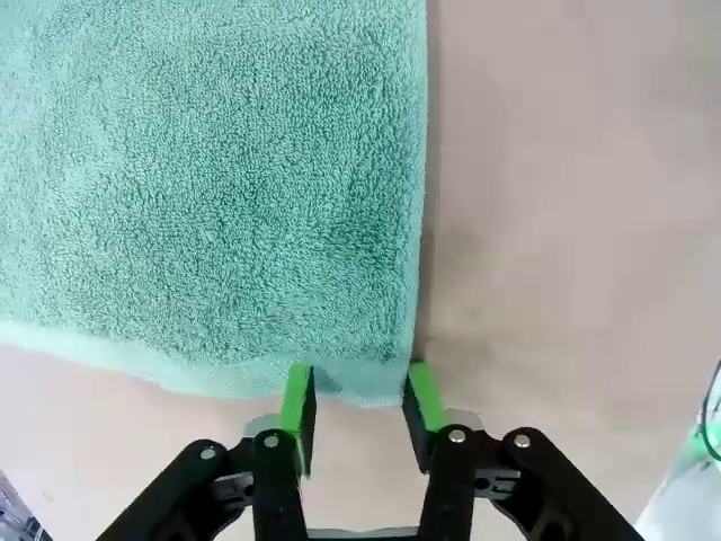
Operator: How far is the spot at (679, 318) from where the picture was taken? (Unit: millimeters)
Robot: About 125 millimeters.
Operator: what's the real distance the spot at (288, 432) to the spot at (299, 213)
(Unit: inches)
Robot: About 3 inches.
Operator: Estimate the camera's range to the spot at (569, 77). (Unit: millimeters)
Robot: About 105 millimeters.
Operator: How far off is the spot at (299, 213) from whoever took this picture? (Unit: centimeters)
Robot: About 14 centimeters.
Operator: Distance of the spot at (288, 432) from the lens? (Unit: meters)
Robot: About 0.11 meters.
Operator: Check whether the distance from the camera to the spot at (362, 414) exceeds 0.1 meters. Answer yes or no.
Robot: Yes.
